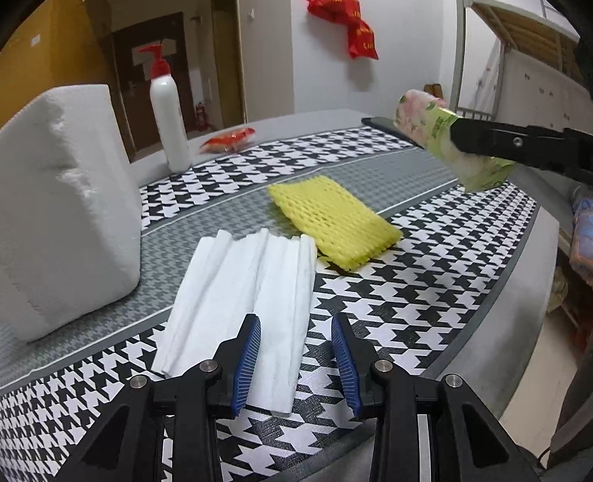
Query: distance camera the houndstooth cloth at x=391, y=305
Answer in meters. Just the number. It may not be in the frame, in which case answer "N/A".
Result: 0.148
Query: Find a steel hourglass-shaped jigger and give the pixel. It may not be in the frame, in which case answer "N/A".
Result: N/A
